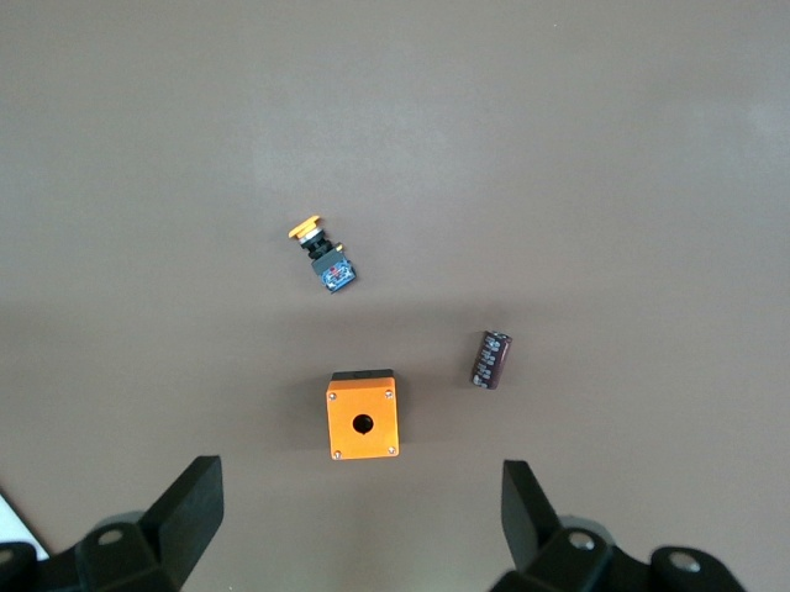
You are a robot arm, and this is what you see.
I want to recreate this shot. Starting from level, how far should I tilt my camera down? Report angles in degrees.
81
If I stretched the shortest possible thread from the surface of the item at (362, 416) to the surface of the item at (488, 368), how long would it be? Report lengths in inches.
3.5
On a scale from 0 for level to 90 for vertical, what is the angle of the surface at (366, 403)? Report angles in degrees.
3
